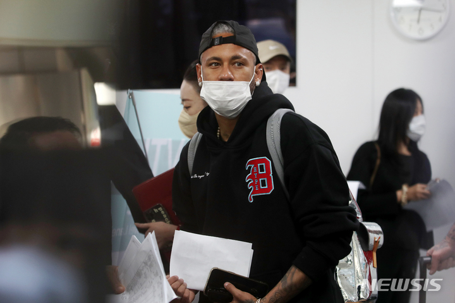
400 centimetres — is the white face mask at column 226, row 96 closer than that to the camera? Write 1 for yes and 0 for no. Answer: 1
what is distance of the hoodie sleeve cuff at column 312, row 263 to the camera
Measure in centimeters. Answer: 145 centimetres
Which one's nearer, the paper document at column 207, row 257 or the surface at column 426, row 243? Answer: the paper document at column 207, row 257
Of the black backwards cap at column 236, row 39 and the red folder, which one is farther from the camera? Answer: the red folder
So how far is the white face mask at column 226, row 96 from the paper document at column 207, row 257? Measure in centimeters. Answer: 46 centimetres
